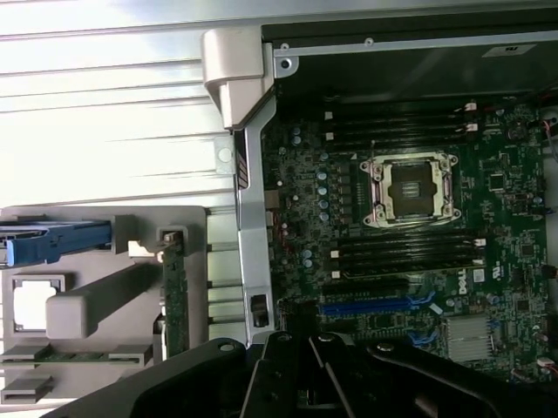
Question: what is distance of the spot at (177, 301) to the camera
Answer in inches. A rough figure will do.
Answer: About 12 inches

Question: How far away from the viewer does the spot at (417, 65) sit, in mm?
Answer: About 246 millimeters

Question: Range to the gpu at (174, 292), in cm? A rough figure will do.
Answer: About 31 centimeters

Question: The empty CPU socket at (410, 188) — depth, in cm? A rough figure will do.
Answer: About 35 centimeters

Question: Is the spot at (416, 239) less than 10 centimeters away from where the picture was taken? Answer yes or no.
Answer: No

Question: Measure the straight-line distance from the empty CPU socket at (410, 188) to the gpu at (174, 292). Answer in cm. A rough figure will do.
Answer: About 25 centimeters

